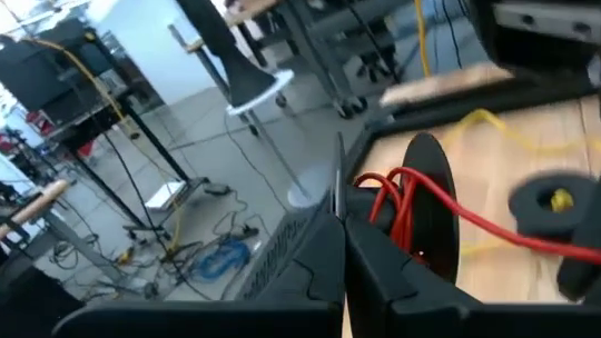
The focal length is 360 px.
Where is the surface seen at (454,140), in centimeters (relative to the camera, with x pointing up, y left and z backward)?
(3.8, -20.5, -47.1)

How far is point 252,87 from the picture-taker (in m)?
1.764

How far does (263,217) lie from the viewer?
82.17 inches

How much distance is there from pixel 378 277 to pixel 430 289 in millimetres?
10

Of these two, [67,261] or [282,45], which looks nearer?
[67,261]

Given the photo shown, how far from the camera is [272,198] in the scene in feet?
7.267

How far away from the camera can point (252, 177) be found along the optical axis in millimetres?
2658

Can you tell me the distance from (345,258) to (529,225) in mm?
263

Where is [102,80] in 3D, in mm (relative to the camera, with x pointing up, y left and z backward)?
(559, 1244, -2292)

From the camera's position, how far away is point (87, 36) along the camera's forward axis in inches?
85.62

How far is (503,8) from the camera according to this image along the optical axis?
0.468 feet

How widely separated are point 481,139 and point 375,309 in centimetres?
43.6

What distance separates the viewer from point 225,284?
1.751m

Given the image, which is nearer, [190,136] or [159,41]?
[190,136]

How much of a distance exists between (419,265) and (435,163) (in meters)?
0.078

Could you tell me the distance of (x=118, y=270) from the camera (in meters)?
2.324

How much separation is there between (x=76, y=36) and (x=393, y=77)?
215.2 cm

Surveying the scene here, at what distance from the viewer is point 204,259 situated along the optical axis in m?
2.032

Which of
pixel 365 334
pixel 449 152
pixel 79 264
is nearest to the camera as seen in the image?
pixel 365 334

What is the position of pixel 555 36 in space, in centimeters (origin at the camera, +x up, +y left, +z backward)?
(5.6, -10.7, -14.5)

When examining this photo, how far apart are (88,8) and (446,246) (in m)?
6.023

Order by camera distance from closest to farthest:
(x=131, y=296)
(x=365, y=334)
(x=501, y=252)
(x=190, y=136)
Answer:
(x=365, y=334) < (x=501, y=252) < (x=131, y=296) < (x=190, y=136)
